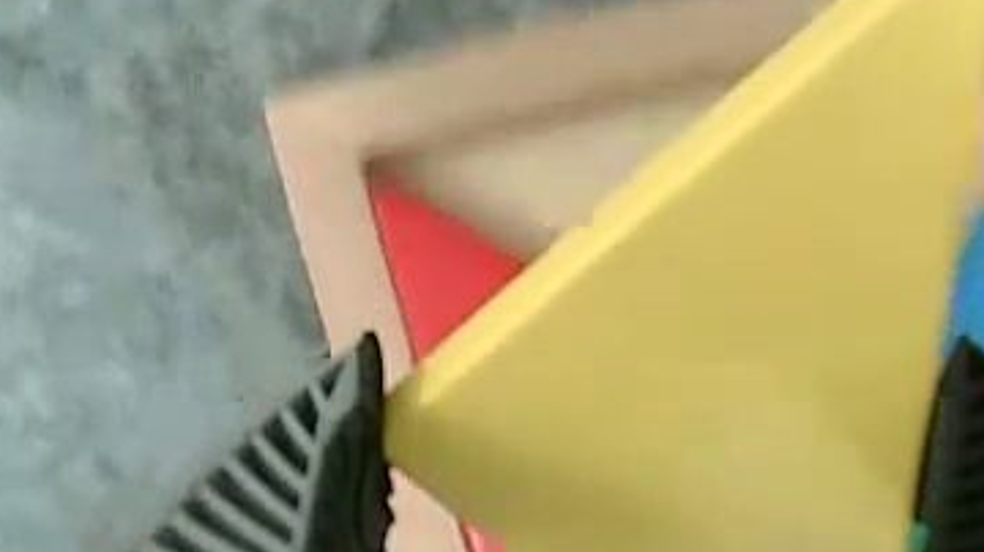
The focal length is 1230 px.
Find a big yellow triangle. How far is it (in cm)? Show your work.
Location: (742, 364)
Edges: (513, 281), (939, 357)
Apparent size = sqrt((939 - 513)^2 + (357 - 281)^2) = 433 px
Actual size: about 3.7 cm
Depth = focal length * actual size / apparent size = 1230 * 3.7 / 433 = 10.5 cm
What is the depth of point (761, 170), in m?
0.10
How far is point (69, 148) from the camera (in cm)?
15.9
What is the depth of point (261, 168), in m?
0.16
